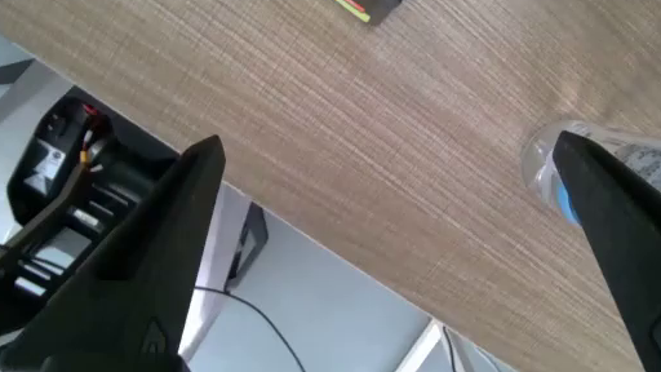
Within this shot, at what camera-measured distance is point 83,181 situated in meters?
0.78

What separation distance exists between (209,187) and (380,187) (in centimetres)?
17.1

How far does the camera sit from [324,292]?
1.11 m

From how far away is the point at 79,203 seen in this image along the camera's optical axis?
2.535ft

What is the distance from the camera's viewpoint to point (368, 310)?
3.681 ft

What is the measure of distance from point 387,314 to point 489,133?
0.94 meters

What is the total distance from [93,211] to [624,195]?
852mm

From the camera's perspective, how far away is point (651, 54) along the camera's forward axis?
248 mm

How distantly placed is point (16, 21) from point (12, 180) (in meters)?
0.70

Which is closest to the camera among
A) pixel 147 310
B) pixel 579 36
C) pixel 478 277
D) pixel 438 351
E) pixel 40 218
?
pixel 147 310

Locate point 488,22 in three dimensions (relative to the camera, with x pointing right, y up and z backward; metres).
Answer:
(0.096, 0.099, -0.244)

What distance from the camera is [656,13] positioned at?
0.793 feet

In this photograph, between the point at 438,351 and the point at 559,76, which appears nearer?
the point at 559,76

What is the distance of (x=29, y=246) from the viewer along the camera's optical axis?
702mm

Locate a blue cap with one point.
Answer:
(566, 203)

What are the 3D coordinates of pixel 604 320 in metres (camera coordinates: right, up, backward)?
(0.205, -0.101, -0.305)

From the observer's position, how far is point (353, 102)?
259 millimetres
